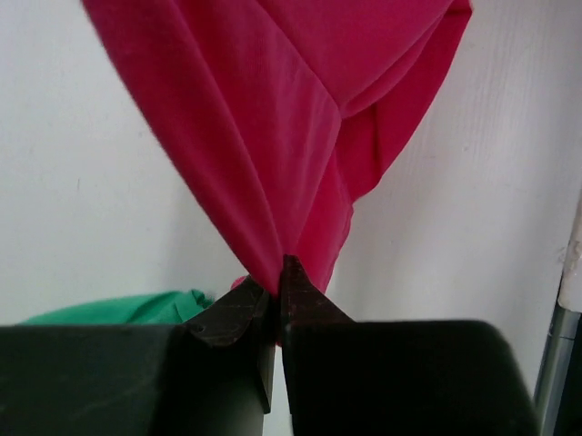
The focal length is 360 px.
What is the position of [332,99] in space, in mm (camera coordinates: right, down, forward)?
(21, -66, 188)

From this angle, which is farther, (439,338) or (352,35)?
(352,35)

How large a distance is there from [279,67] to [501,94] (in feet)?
0.674

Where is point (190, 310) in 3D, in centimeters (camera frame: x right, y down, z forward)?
(-8.5, 7.2, 29.2)

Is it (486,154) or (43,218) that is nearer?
(486,154)

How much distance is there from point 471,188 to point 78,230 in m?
0.355

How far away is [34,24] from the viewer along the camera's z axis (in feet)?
1.137

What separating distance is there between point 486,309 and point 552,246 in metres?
0.066

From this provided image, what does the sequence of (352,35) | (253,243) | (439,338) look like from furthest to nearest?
(352,35) > (253,243) > (439,338)

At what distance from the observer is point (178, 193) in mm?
321

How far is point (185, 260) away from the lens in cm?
32.2

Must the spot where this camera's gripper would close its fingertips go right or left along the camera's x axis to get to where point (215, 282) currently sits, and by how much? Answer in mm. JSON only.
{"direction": "left", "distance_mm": 64}

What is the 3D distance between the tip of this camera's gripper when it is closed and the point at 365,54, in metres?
0.121

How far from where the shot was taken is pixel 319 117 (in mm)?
177

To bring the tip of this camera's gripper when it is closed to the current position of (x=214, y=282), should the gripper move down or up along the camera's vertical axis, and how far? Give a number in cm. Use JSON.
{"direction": "down", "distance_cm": 3.7}

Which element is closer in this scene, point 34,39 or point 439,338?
point 439,338

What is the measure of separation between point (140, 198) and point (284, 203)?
9.15 inches

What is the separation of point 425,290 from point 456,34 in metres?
0.191

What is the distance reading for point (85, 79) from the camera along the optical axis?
1.107 ft

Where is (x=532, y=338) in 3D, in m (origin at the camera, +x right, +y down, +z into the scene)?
(0.180, 0.087, 0.265)

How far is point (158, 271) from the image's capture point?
0.327 m

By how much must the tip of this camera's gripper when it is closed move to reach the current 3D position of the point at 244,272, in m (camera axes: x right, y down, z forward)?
(-0.037, 0.027, 0.161)

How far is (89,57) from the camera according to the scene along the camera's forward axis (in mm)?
335

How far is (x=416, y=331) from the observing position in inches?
1.29

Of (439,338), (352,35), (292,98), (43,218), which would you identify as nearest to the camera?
(439,338)

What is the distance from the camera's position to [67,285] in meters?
0.348

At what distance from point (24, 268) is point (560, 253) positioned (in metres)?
0.482
